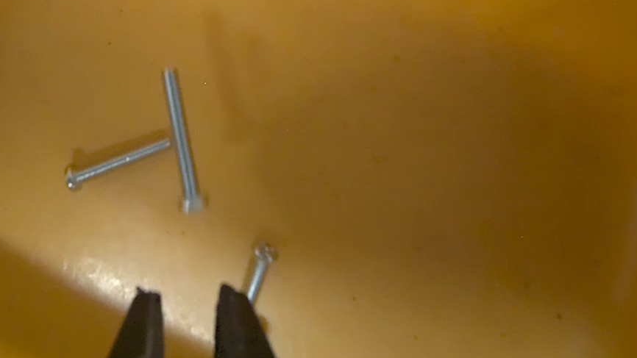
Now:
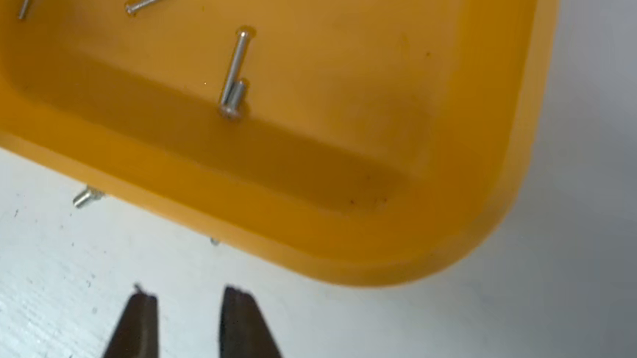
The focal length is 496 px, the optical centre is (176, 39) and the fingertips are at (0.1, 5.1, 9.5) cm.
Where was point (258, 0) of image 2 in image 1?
[291, 185]
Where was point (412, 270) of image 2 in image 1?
out of view
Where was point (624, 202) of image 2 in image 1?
out of view
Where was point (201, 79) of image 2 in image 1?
[191, 311]
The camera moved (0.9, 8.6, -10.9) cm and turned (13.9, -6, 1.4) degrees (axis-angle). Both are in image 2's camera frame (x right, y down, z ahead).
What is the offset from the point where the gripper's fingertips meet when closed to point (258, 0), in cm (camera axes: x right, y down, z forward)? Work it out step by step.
Same point in image 1: (291, 185)
Lens distortion: small
With the camera's turn undone = (291, 185) rotated by (-13.9, 6, -1.4) degrees = (370, 333)
Parallax in y = 333 - 0 = 333 px
Pixels from centre = 333 - 39 = 294 px
Depth = (focal length × move down - pixels from centre × move ahead) / parallax = (496 × 8.6 - 294 × (-10.9)) / 333 = (4265.6 - (-3204.6)) / 333 = 7470.2 / 333 = 22.4 cm
Right of the camera ≈ 3.7 cm
Down from the camera ≈ -1.6 cm
From the fingertips = (right, down, depth) - fingertips = (3.7, -1.6, 22.4) - (0.1, 5.1, 9.5) = (3.6, -6.7, 12.9) cm
Would closing now pinch that exact spot? no
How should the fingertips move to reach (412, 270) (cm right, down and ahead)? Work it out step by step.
Same point in image 1: out of view, so can't triangulate
Depth ≈ 13.3 cm
Right of the camera ≈ 6.3 cm
Down from the camera ≈ 5.8 cm
From the fingertips = (right, down, depth) - fingertips = (6.3, 5.8, 13.3) - (0.1, 5.1, 9.5) = (6.2, 0.7, 3.8) cm
Would closing now pinch that exact spot? no
